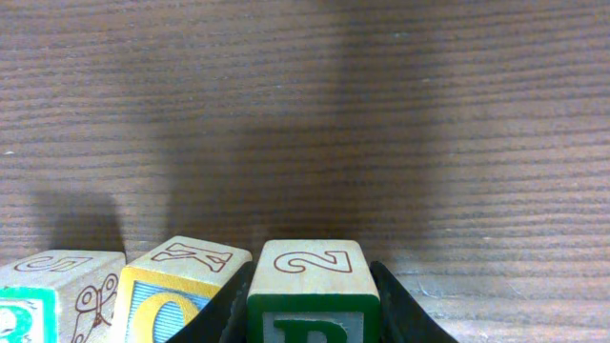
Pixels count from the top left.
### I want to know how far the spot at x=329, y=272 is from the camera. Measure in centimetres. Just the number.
7.9

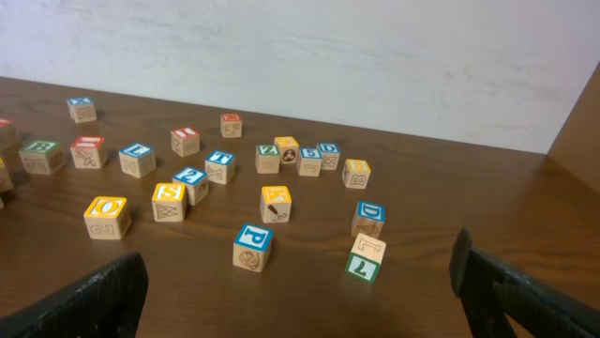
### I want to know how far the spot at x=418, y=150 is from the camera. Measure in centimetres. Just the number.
57.4

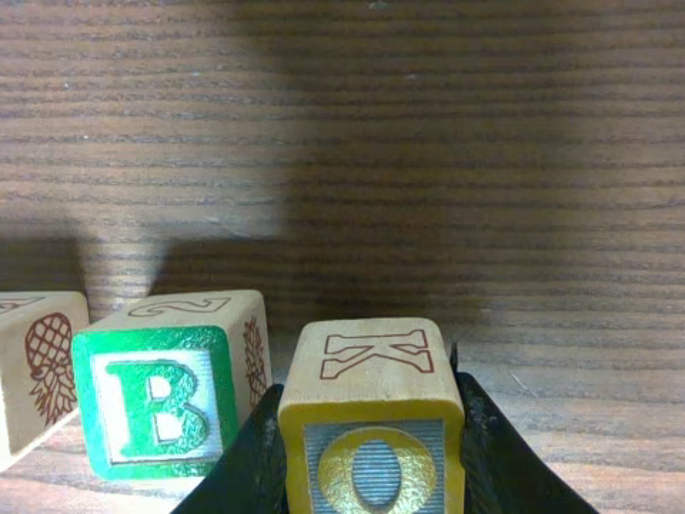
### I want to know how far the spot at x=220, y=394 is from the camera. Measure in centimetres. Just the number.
8.7

